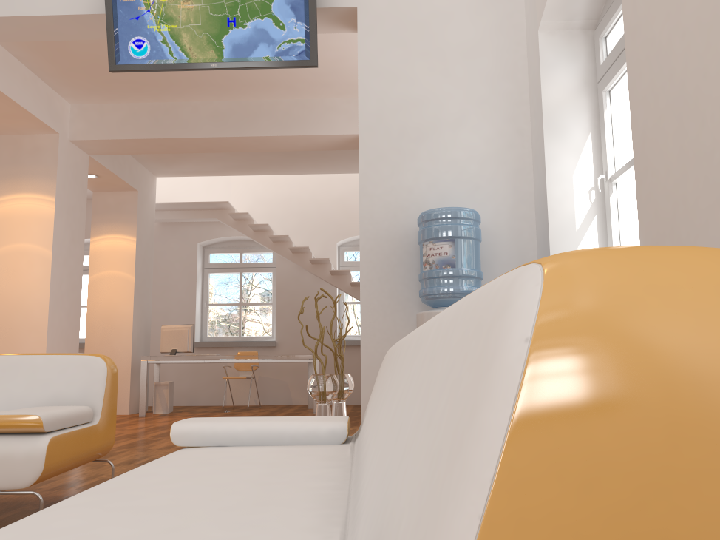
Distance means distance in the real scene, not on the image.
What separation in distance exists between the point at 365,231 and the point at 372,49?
124cm

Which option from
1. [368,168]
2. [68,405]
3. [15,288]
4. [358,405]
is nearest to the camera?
[68,405]

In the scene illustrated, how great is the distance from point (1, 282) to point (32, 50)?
230cm

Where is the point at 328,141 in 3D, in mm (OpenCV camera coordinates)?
(-339, -1382, 7061)

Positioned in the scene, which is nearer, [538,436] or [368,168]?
[538,436]

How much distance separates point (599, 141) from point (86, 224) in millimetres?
9179

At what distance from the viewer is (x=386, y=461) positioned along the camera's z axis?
72cm

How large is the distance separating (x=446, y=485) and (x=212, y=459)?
4.60 ft

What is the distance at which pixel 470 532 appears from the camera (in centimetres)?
29

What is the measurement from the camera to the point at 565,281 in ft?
1.09

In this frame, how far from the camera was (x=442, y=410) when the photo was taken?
17.2 inches

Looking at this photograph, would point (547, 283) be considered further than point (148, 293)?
No

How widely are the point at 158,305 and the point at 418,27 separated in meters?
7.58

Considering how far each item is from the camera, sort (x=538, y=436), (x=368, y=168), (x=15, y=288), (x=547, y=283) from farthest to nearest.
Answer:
1. (x=15, y=288)
2. (x=368, y=168)
3. (x=547, y=283)
4. (x=538, y=436)

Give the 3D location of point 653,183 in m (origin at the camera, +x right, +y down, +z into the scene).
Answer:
(1.06, -0.31, 2.38)

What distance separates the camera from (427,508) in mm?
365

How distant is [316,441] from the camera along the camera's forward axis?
6.35ft

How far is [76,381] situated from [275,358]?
5.49 metres

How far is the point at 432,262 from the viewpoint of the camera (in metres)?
3.76

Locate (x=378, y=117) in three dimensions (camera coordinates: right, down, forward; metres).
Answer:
(0.12, -1.00, 4.30)

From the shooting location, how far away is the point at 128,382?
856 centimetres

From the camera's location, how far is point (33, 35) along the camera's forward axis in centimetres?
476

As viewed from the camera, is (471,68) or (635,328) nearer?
(635,328)
